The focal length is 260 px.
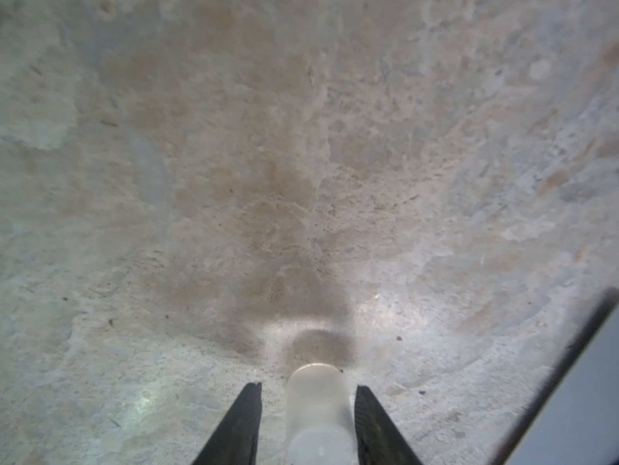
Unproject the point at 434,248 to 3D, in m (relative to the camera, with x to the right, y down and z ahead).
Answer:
(0.043, 0.006, 0.090)

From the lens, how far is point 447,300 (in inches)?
3.83

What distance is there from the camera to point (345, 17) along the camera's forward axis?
69 mm

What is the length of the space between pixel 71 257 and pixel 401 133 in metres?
0.11

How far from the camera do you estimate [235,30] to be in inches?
2.72

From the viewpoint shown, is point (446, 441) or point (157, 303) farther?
point (446, 441)

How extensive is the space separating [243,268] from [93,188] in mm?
51

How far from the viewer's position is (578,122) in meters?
0.08

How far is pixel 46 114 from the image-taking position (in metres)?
0.07

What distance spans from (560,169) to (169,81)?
0.391 ft

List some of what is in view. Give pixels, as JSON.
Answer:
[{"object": "small translucent cap", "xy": [317, 402]}]

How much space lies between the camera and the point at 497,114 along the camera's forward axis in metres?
0.08

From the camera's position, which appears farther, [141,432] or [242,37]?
[141,432]

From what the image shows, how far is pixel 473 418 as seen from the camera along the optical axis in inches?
4.63

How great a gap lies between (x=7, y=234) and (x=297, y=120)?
3.90 inches

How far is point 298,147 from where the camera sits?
78 millimetres

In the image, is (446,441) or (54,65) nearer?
(54,65)

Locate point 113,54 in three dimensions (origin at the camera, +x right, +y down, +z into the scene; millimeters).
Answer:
(-51, -43, 69)
